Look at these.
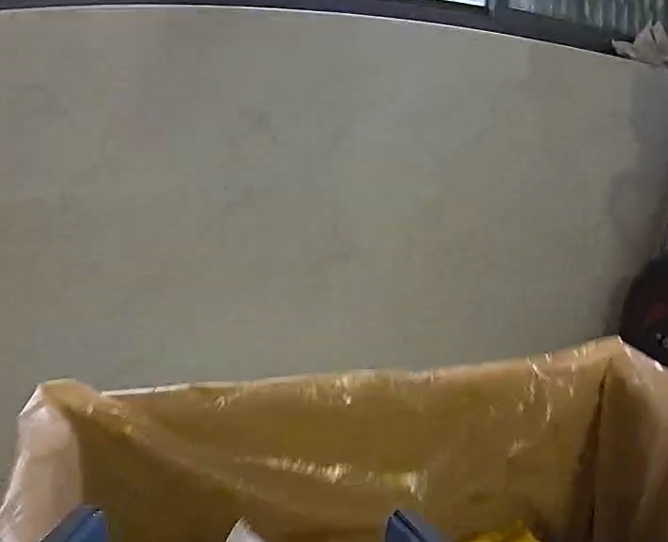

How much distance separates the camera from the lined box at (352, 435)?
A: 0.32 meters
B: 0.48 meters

A

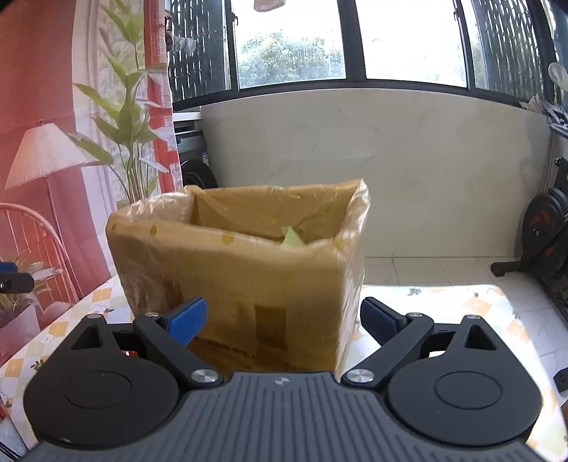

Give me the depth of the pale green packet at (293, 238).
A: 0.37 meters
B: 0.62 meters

A

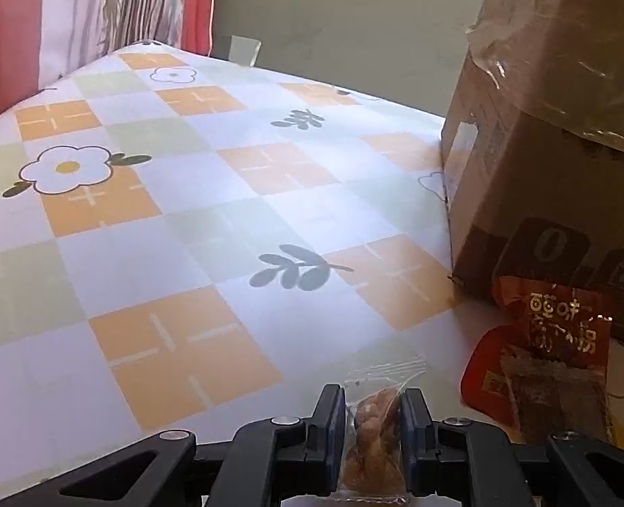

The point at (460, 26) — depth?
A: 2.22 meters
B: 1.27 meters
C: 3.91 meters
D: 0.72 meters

B

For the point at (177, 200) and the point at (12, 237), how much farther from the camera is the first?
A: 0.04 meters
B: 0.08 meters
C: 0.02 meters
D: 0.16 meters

A

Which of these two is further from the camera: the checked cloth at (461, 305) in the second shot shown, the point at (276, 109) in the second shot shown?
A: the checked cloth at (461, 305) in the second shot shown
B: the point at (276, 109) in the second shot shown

B

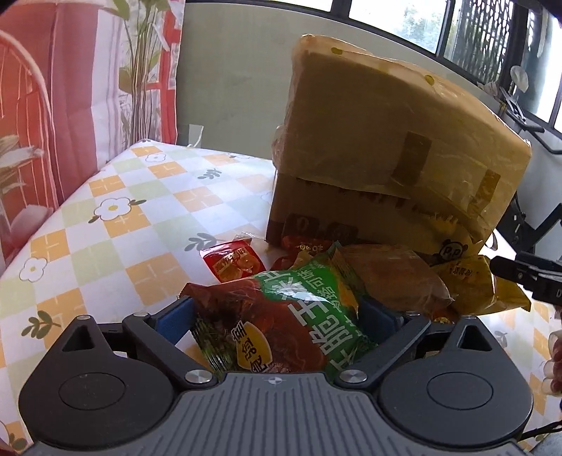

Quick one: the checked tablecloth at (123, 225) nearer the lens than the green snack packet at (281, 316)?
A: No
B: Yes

A

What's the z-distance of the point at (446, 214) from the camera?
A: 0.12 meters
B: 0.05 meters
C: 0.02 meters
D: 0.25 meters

D

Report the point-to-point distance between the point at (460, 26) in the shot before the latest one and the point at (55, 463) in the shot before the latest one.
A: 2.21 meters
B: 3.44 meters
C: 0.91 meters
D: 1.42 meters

D

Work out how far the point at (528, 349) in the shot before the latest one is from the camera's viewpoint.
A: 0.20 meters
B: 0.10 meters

A

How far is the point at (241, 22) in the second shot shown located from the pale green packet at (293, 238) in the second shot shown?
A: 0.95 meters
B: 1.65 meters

B

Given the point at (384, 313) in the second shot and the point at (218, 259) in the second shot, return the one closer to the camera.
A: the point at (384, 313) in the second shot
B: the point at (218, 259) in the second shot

A

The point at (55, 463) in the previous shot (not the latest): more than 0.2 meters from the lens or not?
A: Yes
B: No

B

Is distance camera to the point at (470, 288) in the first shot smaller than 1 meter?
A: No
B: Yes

A

